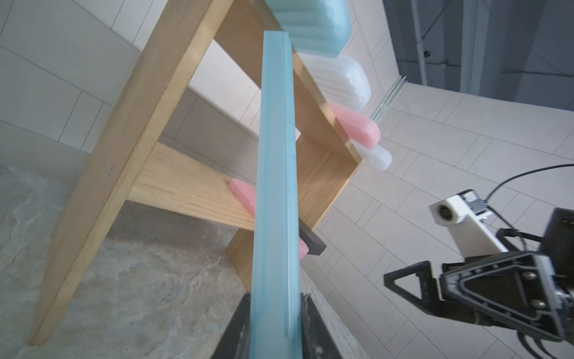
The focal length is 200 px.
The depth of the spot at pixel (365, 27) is 27 in.
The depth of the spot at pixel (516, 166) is 25 in.
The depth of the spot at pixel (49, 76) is 15 in.
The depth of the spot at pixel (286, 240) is 4 in.
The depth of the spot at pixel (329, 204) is 18 in.
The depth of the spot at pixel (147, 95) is 8 in.
